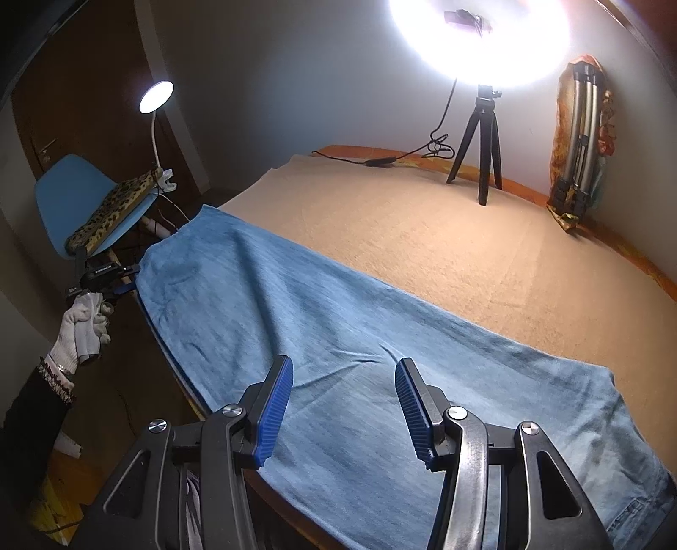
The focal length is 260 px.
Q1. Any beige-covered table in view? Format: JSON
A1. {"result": true}

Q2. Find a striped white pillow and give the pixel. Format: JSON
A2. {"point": null}

